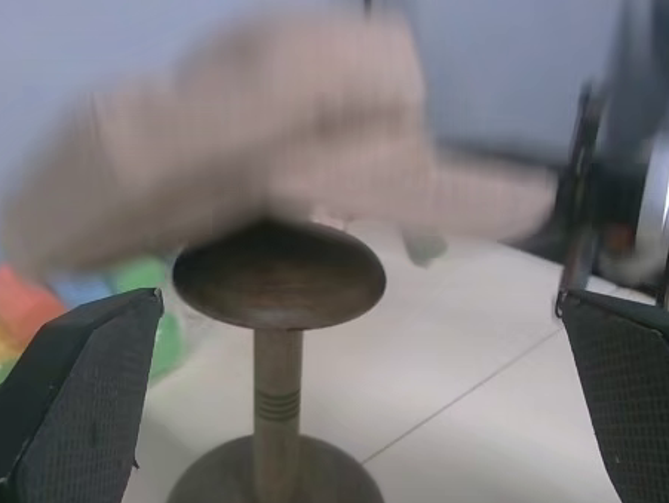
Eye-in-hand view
Going by depth from the camera, is the surface at (77, 462) the nearer one relative to the surface at (595, 365)?
Yes.
Going by depth from the camera, is the surface at (58, 500) the nearer one relative to the surface at (594, 298)?
Yes.
Looking at this photo, what's the depth of the surface at (57, 385)?
0.064 m.
